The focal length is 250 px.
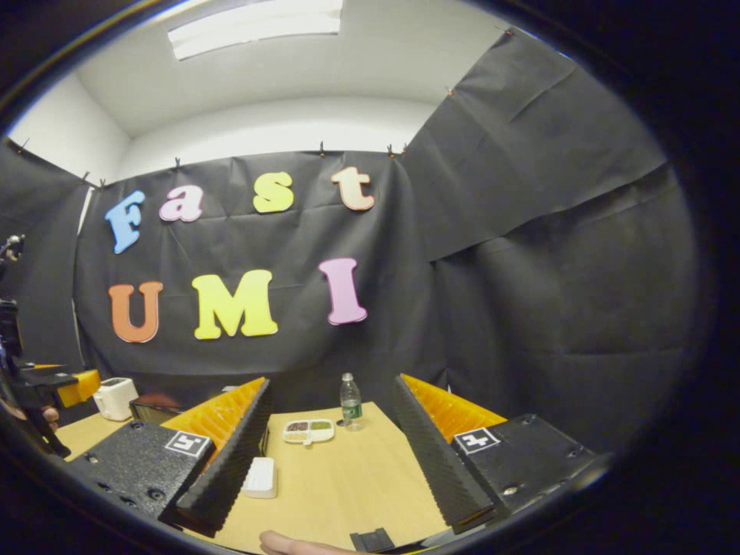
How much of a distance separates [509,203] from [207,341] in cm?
125.3

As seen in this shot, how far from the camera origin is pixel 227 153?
104.6 centimetres

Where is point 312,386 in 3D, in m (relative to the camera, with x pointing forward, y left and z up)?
(0.890, 0.217, -0.502)

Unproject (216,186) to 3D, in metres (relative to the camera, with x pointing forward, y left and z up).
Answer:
(0.972, 0.737, 0.524)

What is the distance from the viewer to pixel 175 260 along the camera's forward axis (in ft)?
2.728

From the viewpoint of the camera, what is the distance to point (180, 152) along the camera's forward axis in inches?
40.69

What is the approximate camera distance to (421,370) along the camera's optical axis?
1021 millimetres

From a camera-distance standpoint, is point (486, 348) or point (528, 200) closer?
point (528, 200)

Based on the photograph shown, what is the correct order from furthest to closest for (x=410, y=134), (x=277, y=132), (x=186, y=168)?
1. (x=410, y=134)
2. (x=277, y=132)
3. (x=186, y=168)

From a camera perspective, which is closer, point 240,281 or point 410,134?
point 240,281

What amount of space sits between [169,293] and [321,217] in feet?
2.583

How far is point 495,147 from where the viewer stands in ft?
2.196

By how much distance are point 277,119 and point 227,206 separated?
930mm

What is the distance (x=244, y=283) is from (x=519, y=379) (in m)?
1.126

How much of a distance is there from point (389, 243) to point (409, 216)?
19.6cm

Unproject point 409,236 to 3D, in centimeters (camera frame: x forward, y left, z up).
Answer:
(116.2, -19.4, 22.2)

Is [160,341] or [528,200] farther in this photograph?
[160,341]

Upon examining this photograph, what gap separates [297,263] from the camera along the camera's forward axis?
1.017 m

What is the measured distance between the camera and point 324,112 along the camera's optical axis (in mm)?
1403

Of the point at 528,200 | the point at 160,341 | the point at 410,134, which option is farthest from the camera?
the point at 410,134

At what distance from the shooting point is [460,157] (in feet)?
2.788

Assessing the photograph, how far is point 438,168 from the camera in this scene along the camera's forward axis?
994 mm

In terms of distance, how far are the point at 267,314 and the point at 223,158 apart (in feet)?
3.219
